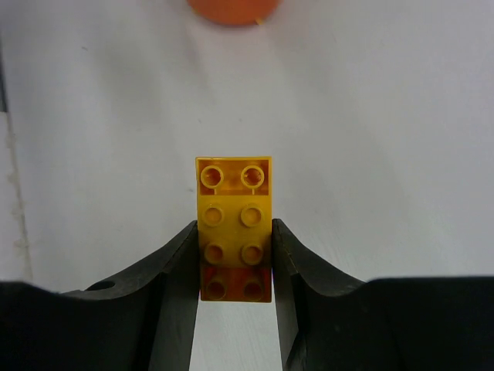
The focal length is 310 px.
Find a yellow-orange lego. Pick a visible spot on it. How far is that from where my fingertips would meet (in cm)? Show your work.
Where the fingertips would meet: at (237, 227), depth ≈ 14.9 cm
Yellow-orange lego: at (234, 185), depth ≈ 13.0 cm
Forward = object depth − fingertip depth = 13.0 − 14.9 = -1.9 cm
Right of the fingertips ≈ -0.1 cm
Down from the fingertips ≈ -2.0 cm
Total distance = √(forward² + right² + down²) = √((-1.9)² + (-0.1)² + (-2.0)²) = 2.8 cm
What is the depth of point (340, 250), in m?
0.329
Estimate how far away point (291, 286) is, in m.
0.075
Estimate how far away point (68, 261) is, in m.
0.318
